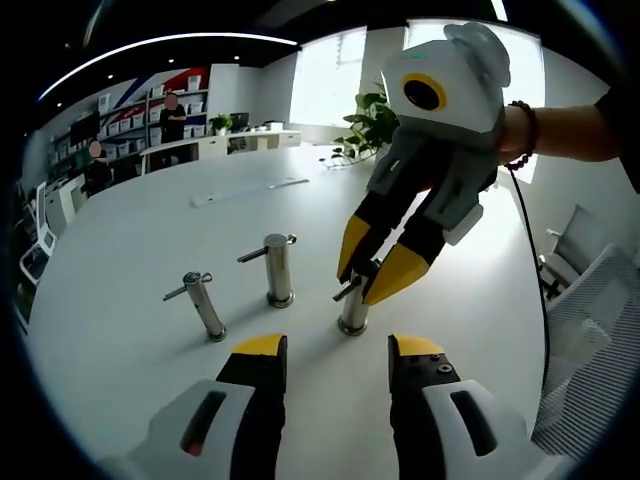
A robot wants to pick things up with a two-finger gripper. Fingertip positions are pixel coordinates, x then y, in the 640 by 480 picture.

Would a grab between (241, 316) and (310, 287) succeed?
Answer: No

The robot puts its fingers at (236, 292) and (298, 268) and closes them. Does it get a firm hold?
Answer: Yes

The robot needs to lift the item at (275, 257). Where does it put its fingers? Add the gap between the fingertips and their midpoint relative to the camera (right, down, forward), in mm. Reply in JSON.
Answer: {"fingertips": [[253, 266], [297, 283]], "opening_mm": 43, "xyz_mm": [-48, 26, 169]}

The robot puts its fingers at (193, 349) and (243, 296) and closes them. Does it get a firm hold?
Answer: No

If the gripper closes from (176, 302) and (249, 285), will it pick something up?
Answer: No

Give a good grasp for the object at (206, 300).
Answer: [[185, 346], [223, 280]]

